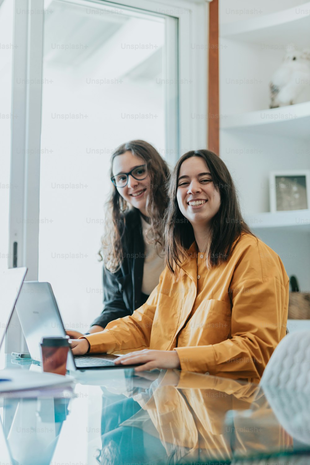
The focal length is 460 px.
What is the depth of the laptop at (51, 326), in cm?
139.6
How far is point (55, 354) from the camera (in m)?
1.133
